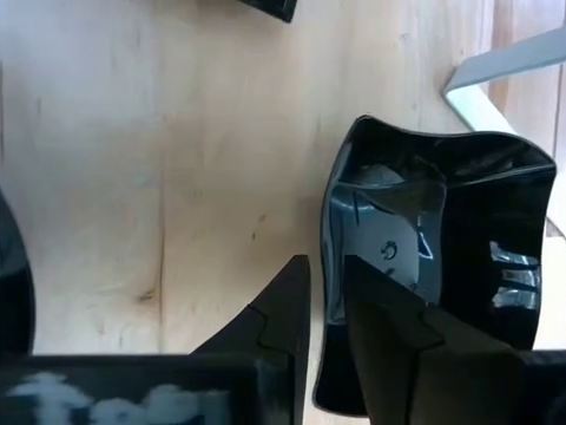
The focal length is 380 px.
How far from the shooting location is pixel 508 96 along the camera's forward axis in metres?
0.163

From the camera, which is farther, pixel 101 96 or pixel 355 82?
pixel 355 82

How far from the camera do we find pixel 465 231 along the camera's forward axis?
0.421ft

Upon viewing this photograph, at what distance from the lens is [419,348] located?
60 mm

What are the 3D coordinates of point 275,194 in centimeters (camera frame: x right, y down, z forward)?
(-0.3, -0.6, 13.3)

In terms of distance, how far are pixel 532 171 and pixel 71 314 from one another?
0.497 ft

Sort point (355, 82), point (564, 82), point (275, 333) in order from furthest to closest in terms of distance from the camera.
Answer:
point (564, 82) → point (355, 82) → point (275, 333)

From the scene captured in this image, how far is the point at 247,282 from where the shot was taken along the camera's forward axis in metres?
0.133

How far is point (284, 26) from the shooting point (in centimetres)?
12.8

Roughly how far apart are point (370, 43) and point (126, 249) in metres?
0.111

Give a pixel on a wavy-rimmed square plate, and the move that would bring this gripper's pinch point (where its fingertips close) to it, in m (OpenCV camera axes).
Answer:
[430, 237], offset (0.036, -0.010, 0.022)

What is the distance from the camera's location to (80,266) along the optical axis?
4.55 inches

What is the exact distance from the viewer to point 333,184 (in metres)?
0.121

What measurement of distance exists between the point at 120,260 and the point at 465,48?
15.3cm

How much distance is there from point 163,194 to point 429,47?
115 millimetres

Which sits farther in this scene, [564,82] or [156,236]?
[564,82]

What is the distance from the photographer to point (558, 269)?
0.186 metres

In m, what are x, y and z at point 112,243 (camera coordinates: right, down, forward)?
(-0.051, 0.009, 0.118)
